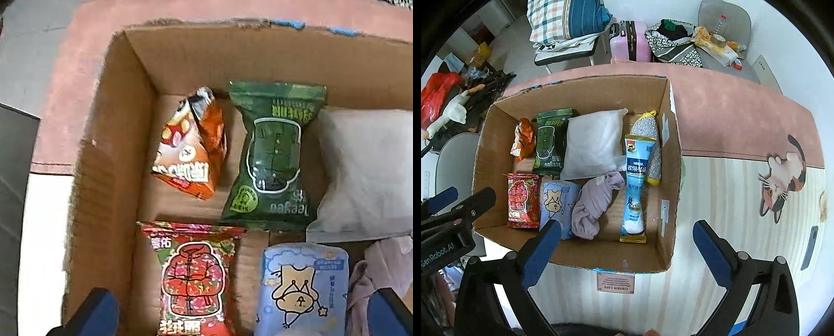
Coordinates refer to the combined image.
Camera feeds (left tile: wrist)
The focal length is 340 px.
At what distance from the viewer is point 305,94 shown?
27.0cm

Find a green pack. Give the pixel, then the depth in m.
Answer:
(274,158), 0.252 m

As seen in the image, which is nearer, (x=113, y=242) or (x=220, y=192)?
(x=113, y=242)

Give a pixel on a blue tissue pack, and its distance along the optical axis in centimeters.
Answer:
(302, 306), 23.2 centimeters

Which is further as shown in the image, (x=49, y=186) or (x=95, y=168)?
(x=49, y=186)

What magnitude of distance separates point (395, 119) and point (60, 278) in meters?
0.331

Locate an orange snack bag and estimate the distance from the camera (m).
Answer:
[189,146], 0.250 m

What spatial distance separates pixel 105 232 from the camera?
23.4 cm

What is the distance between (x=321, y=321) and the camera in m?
0.222

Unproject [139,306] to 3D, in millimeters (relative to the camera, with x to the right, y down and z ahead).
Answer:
(-59, 117, 269)

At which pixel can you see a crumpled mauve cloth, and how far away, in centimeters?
(382,278), 21.7 centimeters

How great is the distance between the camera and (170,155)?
261 millimetres

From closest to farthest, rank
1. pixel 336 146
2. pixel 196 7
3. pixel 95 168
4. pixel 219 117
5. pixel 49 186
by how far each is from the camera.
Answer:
pixel 95 168 < pixel 336 146 < pixel 219 117 < pixel 49 186 < pixel 196 7

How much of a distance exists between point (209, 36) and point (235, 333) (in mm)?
224

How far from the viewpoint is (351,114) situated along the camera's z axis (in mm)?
248

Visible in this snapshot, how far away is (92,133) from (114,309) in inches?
5.24

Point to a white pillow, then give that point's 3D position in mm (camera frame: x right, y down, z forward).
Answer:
(377, 168), at (125, -1, 227)

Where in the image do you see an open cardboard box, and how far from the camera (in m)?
(107, 174), 0.235 m

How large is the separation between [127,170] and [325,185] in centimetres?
16.6

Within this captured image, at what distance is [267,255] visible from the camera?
0.250 m

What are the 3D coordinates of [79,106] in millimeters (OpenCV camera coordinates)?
(-136, -66, 339)

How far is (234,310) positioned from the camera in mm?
259

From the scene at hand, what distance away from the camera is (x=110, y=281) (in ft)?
0.780
